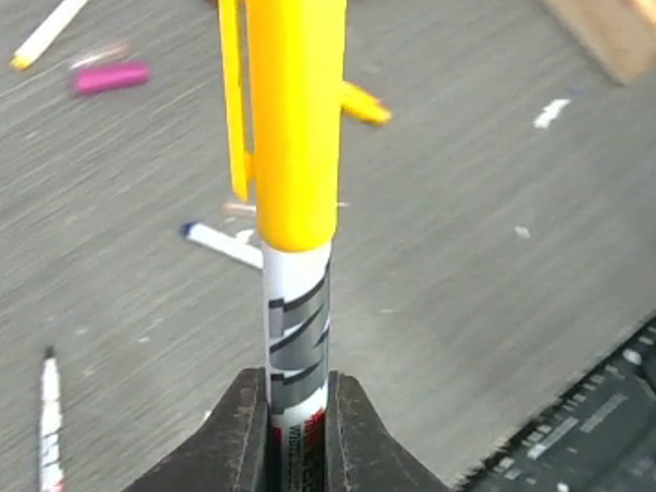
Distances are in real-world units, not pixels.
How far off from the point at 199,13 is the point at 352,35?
0.099m

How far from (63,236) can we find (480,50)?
0.301m

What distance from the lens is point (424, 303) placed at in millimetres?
447

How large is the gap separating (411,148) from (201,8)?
0.515ft

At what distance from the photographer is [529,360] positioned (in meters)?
0.459

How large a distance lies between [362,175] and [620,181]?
0.191m

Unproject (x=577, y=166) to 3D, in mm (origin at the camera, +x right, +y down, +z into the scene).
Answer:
(171, -54, 507)

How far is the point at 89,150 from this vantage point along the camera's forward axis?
411mm

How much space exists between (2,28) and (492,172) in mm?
312

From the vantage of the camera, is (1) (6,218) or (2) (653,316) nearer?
(1) (6,218)

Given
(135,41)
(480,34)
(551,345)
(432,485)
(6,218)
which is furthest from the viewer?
(480,34)

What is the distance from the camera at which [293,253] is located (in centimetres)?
10.1

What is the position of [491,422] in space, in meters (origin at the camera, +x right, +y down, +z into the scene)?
(0.100, 0.109, 0.441)

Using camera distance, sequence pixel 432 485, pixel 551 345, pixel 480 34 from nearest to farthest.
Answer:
pixel 432 485 < pixel 551 345 < pixel 480 34

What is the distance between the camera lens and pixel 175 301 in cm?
40.3

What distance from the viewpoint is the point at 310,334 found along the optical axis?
0.360 feet

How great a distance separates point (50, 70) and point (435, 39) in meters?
0.248

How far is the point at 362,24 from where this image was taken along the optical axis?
19.06 inches

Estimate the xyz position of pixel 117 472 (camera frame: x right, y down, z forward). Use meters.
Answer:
(-0.112, 0.120, 0.371)

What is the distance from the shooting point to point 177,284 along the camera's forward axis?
40.6 cm

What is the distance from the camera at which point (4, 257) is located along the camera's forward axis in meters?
0.382

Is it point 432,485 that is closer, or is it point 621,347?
point 432,485
